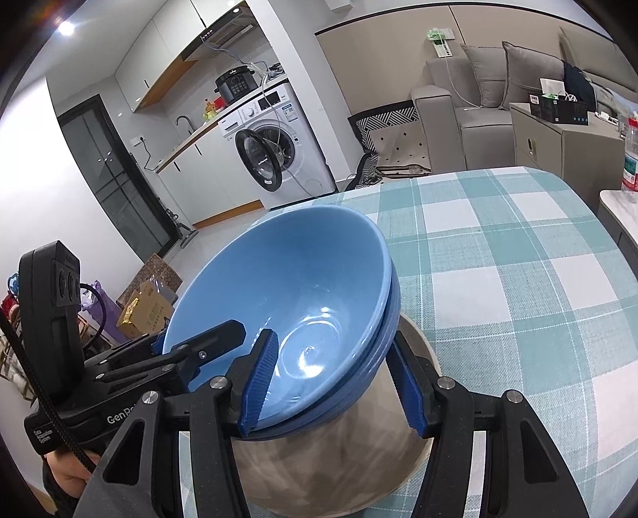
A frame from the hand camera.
Input: Compute the depth of the surface at <319, 84> in camera coordinates. Measure in centimetres. Leave out the unit.
Output: 118.0
Input: From the camera's point of view, is the surface at <430, 405> or the surface at <421, 285> farther away?
Output: surface at <421, 285>
Input: How far is the surface at <188, 340> from where the picture was taken, in centimetres? Leave out the unit.
Output: 12.8
Input: What's the camera's distance to the surface at <278, 391>, in centimetres? Leave out the unit.
Output: 17.0
Input: What's the as-the-crow-flies distance from the surface at <188, 340> to the surface at <512, 174>, in centimetres? Leave out the unit.
Output: 51.8
